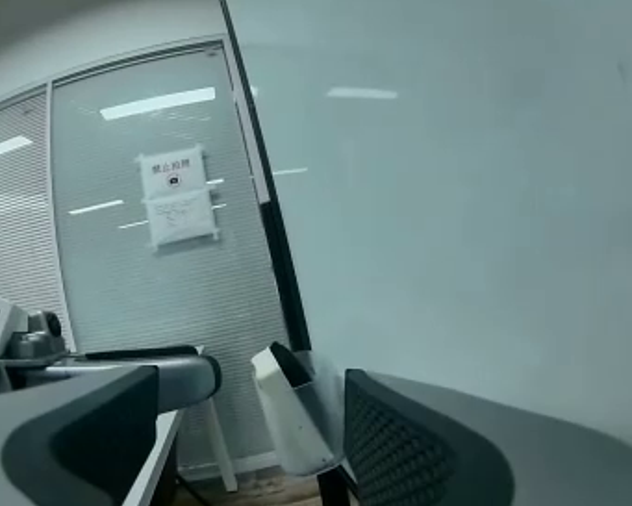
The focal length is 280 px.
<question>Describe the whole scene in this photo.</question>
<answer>The view shows an indoor space that looks like an office, with a glass partition fitted with blinds on the left and a large, pale, glossy panel on the right. Paper notices are taped to the glass, and ceiling lights reflect off the shiny surfaces. Two grey and black gripper fingers reach in from the bottom, with a white and black object and part of a table behind them.</answer>
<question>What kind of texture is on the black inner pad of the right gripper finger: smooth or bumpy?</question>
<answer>Bumpy</answer>
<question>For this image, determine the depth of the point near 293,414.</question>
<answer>8.6 inches</answer>
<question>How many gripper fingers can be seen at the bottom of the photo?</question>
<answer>Two fingers</answer>
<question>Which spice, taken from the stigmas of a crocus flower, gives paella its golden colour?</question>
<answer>Saffron</answer>
